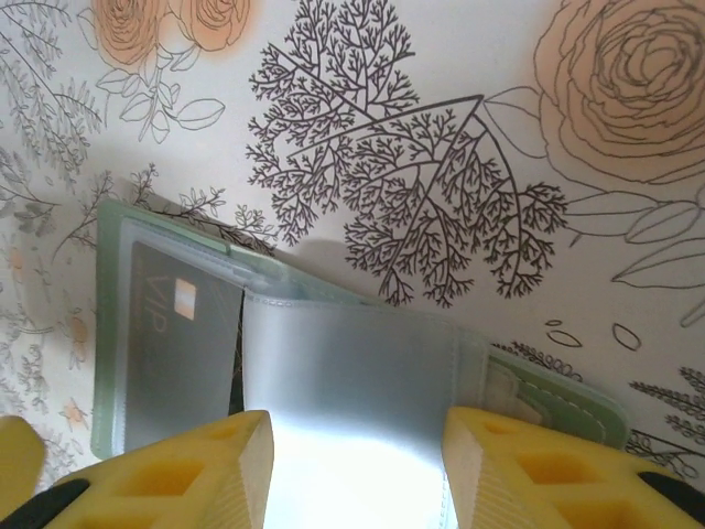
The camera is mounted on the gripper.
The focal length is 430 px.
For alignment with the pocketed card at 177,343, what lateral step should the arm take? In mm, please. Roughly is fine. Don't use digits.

left fifty-seven millimetres

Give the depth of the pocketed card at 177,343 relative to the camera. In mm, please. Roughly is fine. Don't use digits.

one hundred thirty-six millimetres

